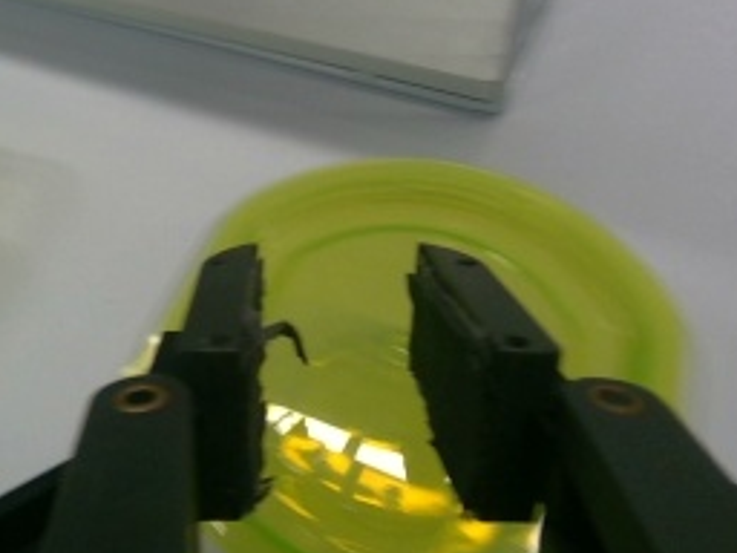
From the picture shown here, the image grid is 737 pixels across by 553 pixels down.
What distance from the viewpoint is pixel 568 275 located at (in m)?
0.209

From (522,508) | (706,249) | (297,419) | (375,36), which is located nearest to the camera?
(522,508)

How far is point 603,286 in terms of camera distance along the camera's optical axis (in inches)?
8.11

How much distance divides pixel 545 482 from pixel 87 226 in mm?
203

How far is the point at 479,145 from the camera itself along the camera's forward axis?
0.813ft

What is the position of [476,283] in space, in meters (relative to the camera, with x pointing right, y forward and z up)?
(0.015, 0.096, -0.001)

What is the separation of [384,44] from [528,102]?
0.063 meters

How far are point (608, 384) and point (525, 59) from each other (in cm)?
22.5

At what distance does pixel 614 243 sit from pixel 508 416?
155 millimetres

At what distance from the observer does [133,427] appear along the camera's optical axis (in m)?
0.064

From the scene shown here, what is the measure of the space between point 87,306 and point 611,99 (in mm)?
216

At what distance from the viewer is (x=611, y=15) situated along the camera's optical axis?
290 millimetres

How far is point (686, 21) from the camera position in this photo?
0.941ft

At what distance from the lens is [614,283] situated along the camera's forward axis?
0.675 ft

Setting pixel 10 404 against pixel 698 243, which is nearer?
pixel 10 404

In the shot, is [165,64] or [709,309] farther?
[165,64]

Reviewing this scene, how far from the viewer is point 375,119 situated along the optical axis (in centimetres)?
25.8

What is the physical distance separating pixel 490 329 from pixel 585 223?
151 mm

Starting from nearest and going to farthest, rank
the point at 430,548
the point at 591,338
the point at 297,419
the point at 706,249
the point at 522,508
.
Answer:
the point at 522,508 < the point at 430,548 < the point at 297,419 < the point at 591,338 < the point at 706,249

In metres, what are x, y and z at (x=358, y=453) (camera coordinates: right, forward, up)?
(-0.003, 0.169, -0.047)

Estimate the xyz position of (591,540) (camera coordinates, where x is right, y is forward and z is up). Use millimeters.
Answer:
(23, 70, -28)

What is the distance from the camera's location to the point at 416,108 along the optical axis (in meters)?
0.260

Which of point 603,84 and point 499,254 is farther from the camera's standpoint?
point 603,84
